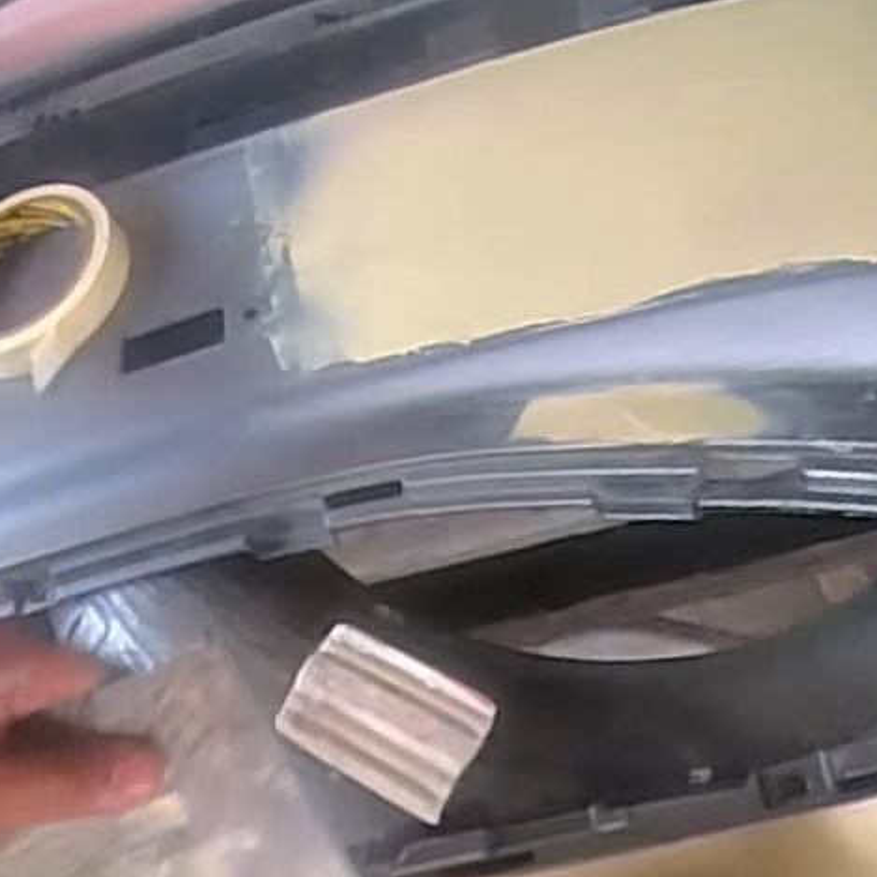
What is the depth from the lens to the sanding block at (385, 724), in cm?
46.4
